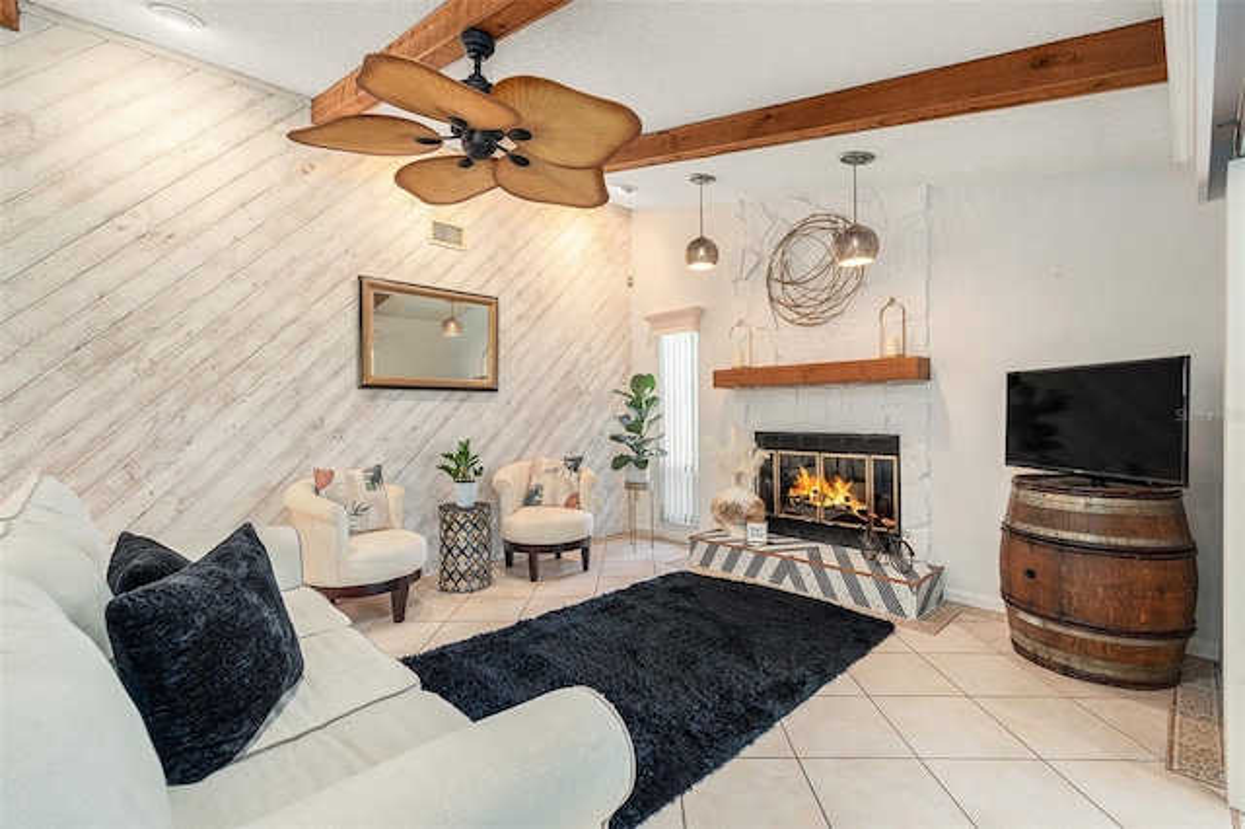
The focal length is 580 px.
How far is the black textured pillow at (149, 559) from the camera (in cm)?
149.3
